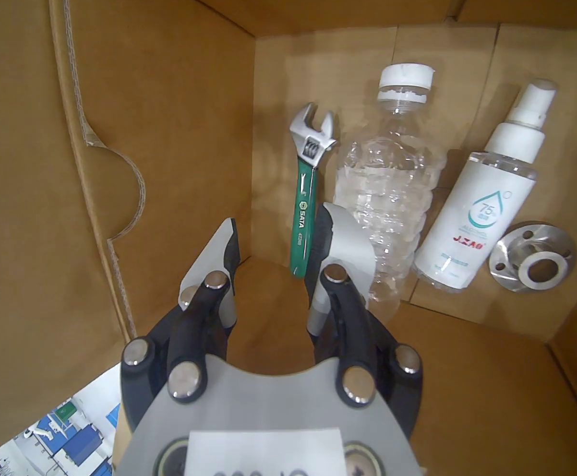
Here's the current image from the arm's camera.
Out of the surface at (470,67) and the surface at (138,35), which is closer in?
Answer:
The surface at (138,35)
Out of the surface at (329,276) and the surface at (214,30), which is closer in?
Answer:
The surface at (329,276)
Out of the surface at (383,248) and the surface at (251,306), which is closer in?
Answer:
The surface at (383,248)
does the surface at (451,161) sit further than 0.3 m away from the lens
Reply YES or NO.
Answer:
NO
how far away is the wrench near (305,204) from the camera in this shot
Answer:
0.205 m
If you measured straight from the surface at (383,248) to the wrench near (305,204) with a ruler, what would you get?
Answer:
0.077 m
